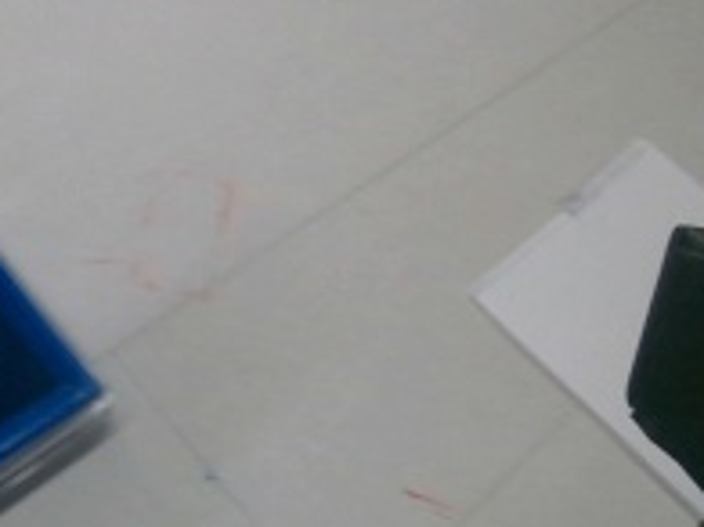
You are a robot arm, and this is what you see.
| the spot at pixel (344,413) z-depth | 21.4 cm. |
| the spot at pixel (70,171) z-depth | 22.9 cm. |
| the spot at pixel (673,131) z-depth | 31.9 cm. |
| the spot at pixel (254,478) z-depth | 19.6 cm. |
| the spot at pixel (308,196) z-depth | 25.2 cm. |
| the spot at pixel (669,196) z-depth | 29.8 cm. |
